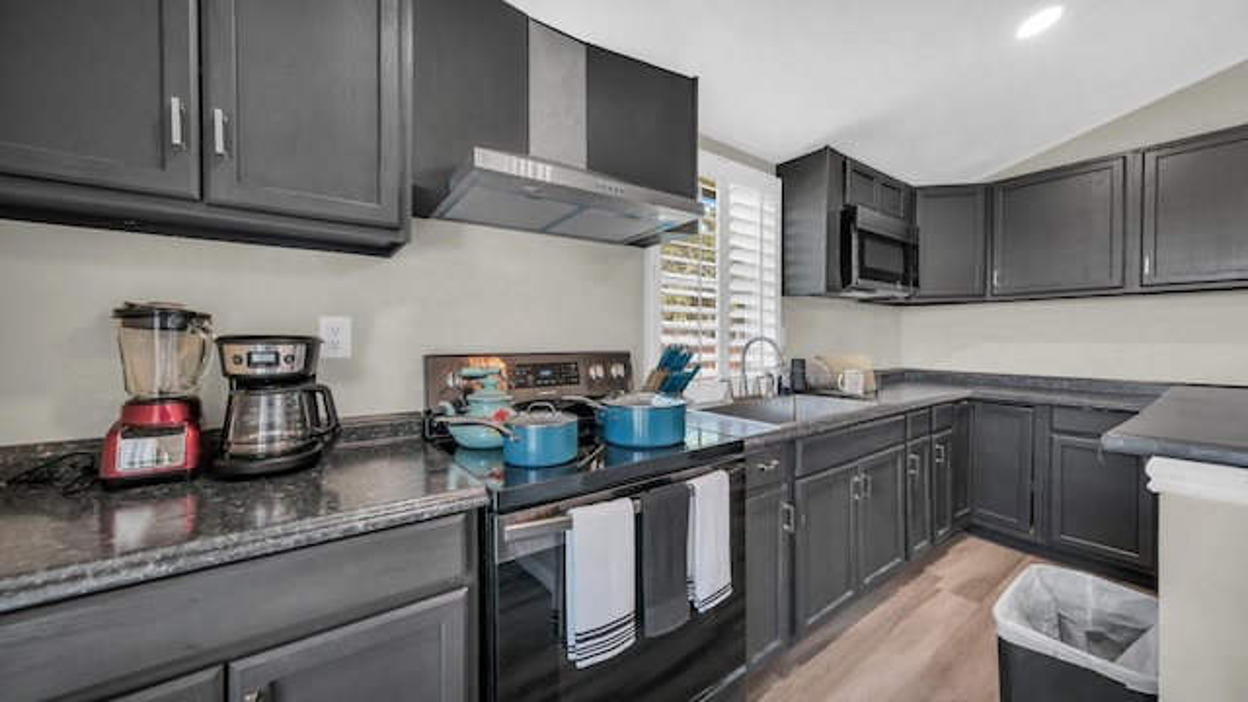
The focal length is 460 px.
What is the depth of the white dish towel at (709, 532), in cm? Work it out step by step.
Endpoints: (707, 473), (711, 608)
Actual size ≈ 37.5 cm
Size in pixels = sqrt((711 - 707)^2 + (608 - 473)^2) = 135 px
Distance = focal length * actual size / size in pixels = 460 * 37.5 / 135 = 127.8 cm
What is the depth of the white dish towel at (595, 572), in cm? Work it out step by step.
Endpoints: (601, 502), (600, 662)
Actual size ≈ 37.0 cm
Size in pixels = sqrt((601 - 600)^2 + (662 - 502)^2) = 160 px
Distance = focal length * actual size / size in pixels = 460 * 37.0 / 160 = 106.4 cm
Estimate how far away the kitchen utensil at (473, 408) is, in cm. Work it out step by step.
Endpoints: (476, 366), (476, 449)
Actual size ≈ 23.9 cm
Size in pixels = 449 - 366 = 83 px
Distance = focal length * actual size / size in pixels = 460 * 23.9 / 83 = 132.5 cm
